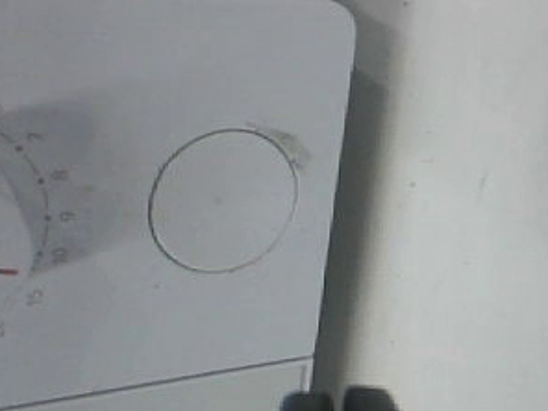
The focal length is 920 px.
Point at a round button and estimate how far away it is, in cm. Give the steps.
Location: (221, 200)
Endpoints: (169, 256), (276, 149)
Size in the image = √((276 - 169)² + (256 - 149)²) = 151 px
Physical size ≈ 3.4 cm
Distance from the camera = focal length · physical size / size in the image = 920 · 3.4 / 151 = 20.7 cm
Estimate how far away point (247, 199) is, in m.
0.211
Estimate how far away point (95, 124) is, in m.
0.188
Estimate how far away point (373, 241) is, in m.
0.237
